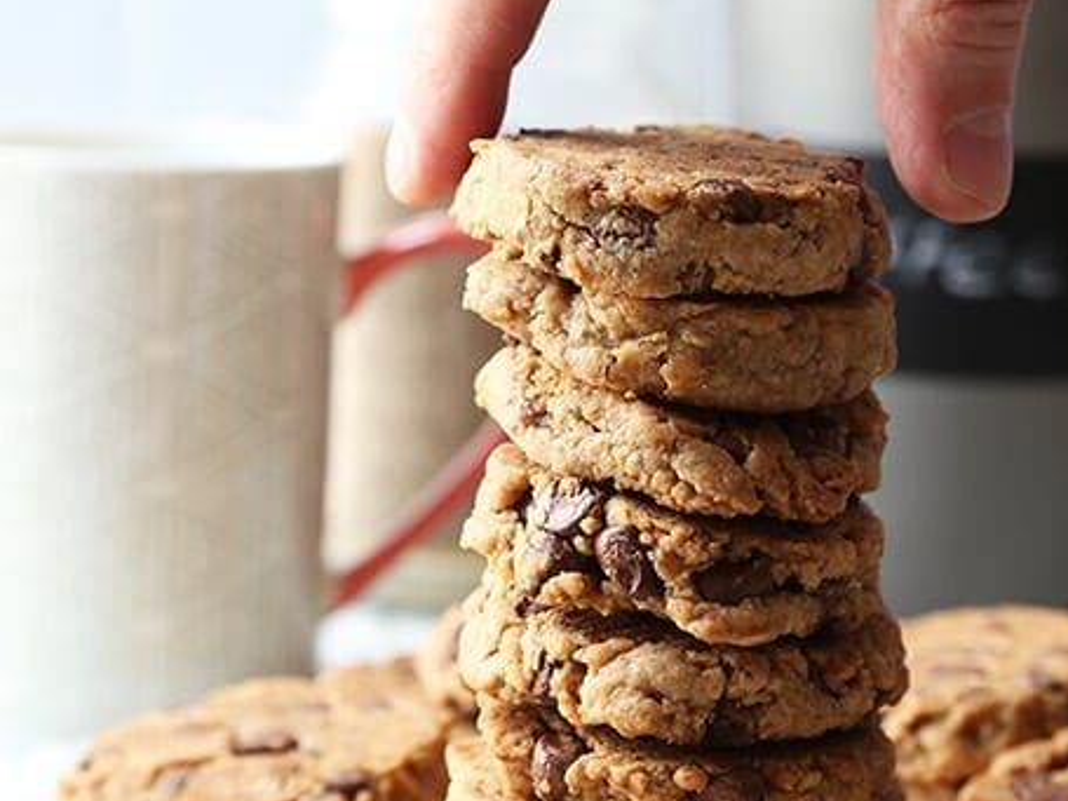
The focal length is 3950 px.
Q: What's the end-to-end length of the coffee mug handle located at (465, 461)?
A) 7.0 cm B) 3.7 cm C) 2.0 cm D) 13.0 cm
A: A
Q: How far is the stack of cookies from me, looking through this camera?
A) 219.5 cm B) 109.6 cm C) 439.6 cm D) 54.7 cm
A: D
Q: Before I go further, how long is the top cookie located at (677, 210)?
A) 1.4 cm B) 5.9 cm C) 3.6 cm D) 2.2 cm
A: B
